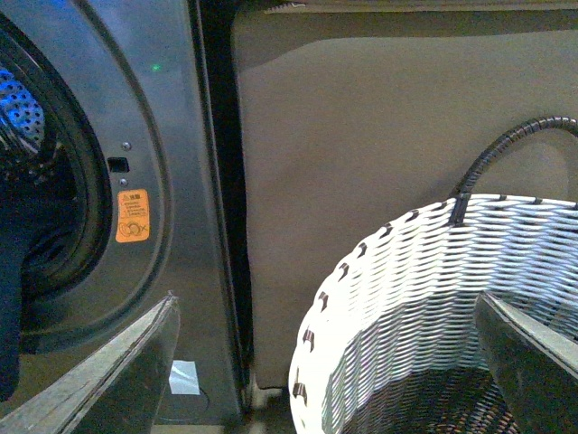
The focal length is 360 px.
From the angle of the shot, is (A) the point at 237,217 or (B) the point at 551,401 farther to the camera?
(A) the point at 237,217

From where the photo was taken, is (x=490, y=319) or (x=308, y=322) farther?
(x=308, y=322)

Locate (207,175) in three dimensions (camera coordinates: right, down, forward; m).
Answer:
(-0.078, -0.043, 0.341)

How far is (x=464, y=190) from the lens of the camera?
327 mm

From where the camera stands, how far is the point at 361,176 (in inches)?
13.91

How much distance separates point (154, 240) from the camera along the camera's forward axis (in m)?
0.379

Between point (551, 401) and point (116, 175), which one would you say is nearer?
point (551, 401)

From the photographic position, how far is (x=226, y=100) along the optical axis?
33.5 cm

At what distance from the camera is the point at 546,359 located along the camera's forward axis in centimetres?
7.3

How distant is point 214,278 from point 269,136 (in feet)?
0.554

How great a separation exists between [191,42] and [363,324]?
0.286 metres

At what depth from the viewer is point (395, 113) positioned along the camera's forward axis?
0.322 m

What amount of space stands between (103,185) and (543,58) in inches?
16.12

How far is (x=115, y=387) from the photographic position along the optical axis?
0.223 feet

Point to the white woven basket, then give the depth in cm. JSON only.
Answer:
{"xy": [397, 299], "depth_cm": 36.1}

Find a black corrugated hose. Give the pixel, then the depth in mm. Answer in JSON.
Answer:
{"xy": [492, 151], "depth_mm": 315}

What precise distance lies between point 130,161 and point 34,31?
12.0cm

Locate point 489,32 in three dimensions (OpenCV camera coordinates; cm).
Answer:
(16.2, -15.4, 28.9)

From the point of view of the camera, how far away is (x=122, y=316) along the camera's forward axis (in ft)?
1.423
